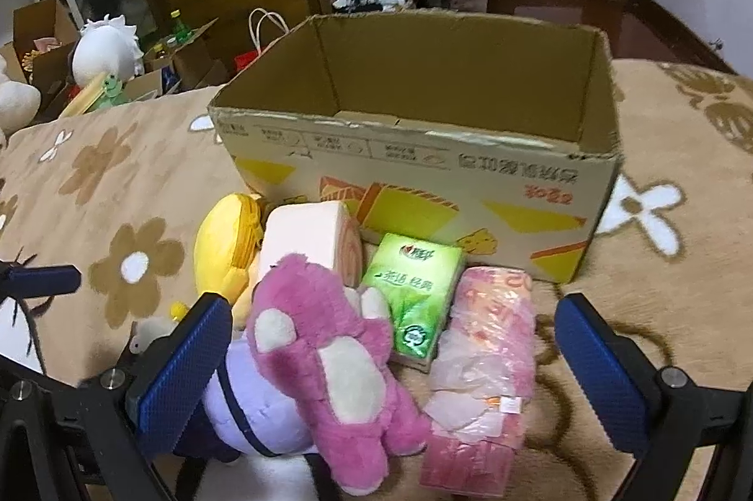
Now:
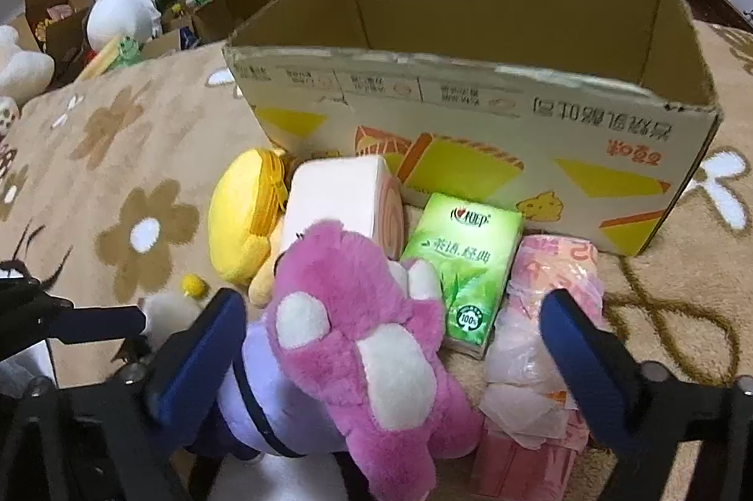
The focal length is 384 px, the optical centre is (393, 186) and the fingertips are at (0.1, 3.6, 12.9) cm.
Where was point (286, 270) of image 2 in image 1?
[262, 293]
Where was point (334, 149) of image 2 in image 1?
[302, 195]
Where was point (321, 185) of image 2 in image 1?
[291, 225]
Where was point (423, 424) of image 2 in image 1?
[375, 420]
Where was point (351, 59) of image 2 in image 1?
[314, 123]
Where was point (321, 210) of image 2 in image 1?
[290, 246]
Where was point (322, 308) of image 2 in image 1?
[290, 321]
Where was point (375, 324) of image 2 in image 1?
[332, 336]
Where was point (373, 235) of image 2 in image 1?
[333, 267]
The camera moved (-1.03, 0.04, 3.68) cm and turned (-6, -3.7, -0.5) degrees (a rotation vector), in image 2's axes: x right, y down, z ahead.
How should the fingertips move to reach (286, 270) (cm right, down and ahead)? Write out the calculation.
Match in image 1: (262, 293)
Lens distortion: too large to triangulate
Estimated depth ≈ 12.6 cm
Right of the camera ≈ -3.7 cm
Down from the camera ≈ 2.9 cm
Offset = (right, down, depth) − fingertips = (-3.7, 2.9, 12.6) − (0.1, 3.6, 12.9) = (-3.8, -0.7, -0.3) cm
Would the fingertips close on that exact spot? maybe
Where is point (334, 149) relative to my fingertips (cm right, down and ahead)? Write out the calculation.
Match in image 1: (302, 195)
Lens distortion: small
Corrected for the turn = (302, 195) rotated by (6, 3.7, 0.5) degrees = (328, 154)
Disparity in x = 328 − 334 = -6 px, too small to triangulate
Estimated depth ≈ 21.8 cm
Right of the camera = (x − centre x) × depth ÷ focal length = (334 − 393) × 21.8 ÷ 384 = -3.3 cm
Down from the camera = (y − centre y) × depth ÷ focal length = (149 − 186) × 21.8 ÷ 384 = -2.1 cm
Offset = (right, down, depth) − fingertips = (-3.3, -2.1, 21.8) − (0.1, 3.6, 12.9) = (-3.4, -5.7, 8.9) cm
Would the fingertips close on that exact spot? no
